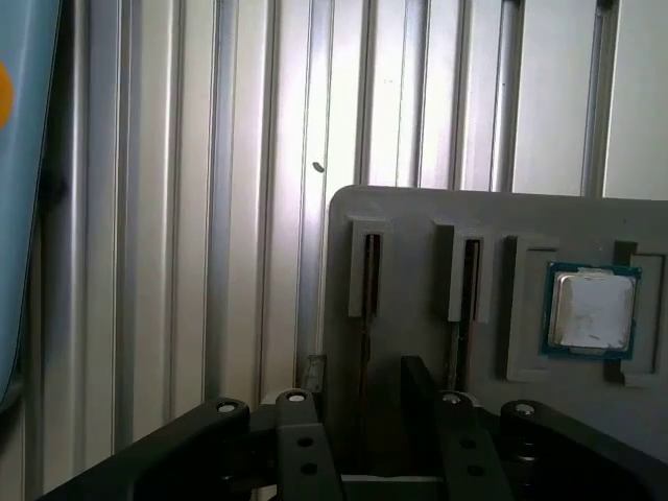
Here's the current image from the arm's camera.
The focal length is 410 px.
* **the processor chip - width:** 0.035m
